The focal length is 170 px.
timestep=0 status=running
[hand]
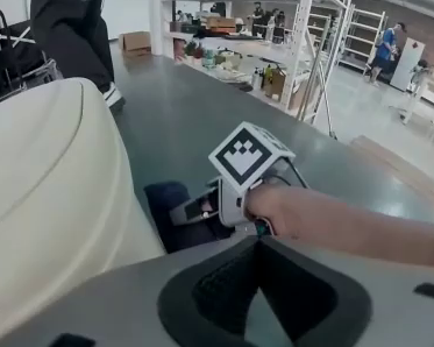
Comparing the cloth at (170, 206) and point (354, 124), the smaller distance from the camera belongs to the cloth at (170, 206).
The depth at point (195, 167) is 65 cm.
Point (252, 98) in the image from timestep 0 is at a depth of 103 cm.
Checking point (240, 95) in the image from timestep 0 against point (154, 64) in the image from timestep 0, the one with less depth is point (240, 95) in the image from timestep 0.
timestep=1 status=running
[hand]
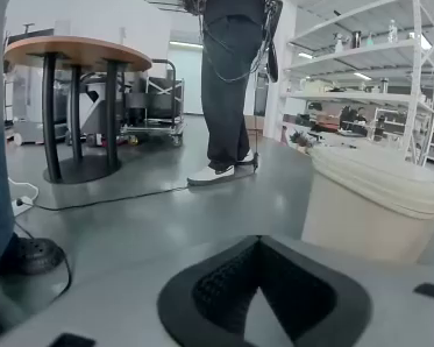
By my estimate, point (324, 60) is 144 cm from the camera.
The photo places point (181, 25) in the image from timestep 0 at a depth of 154 cm.
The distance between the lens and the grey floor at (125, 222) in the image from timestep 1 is 71 cm.
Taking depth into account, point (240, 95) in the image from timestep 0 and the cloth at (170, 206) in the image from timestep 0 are 99 cm apart.
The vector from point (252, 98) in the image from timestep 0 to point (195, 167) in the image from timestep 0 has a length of 66 cm.
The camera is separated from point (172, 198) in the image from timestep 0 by 28 cm.
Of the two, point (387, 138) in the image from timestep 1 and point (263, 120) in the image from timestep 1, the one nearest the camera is point (387, 138) in the image from timestep 1.
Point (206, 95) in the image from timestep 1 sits 91 cm from the camera.
